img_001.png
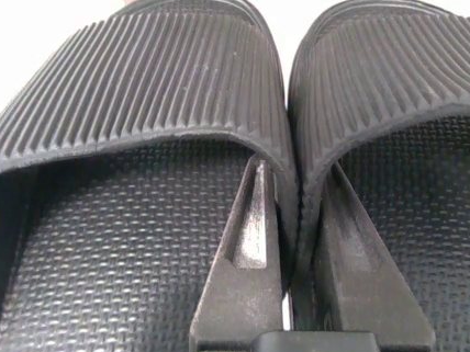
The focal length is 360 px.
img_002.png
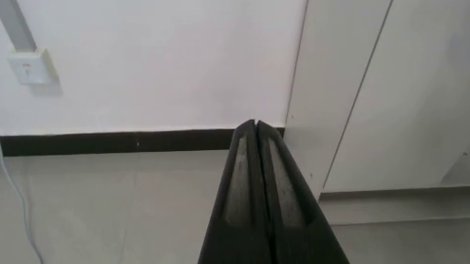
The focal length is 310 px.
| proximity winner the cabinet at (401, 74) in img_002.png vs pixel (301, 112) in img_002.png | The cabinet at (401, 74) in img_002.png. |
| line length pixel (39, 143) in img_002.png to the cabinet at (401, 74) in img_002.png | 64 cm. |
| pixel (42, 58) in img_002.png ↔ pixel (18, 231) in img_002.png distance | 31 cm. |
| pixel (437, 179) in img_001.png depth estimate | 13 cm. |
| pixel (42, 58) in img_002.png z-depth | 49 cm. |
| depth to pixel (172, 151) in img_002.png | 66 cm. |
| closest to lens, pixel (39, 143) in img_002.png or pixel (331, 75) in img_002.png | Pixel (331, 75) in img_002.png. |
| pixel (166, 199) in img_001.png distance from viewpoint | 13 cm. |
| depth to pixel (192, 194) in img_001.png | 13 cm. |
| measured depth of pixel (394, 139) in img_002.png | 42 cm. |
